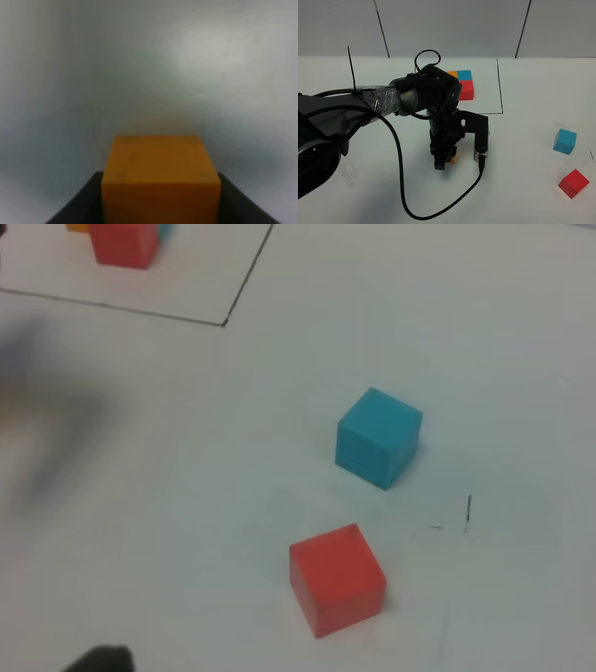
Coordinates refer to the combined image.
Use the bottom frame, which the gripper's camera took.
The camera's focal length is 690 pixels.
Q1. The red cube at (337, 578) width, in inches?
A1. The red cube at (337, 578) measures 2.0 in across.

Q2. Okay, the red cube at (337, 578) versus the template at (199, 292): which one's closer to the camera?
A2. For the red cube at (337, 578) versus the template at (199, 292), closer to the camera is the red cube.

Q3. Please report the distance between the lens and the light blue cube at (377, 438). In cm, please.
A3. The range from the camera to the light blue cube at (377, 438) is 41.3 cm.

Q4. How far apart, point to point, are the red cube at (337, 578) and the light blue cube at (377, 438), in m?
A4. The distance from the red cube at (337, 578) to the light blue cube at (377, 438) is 0.100 m.

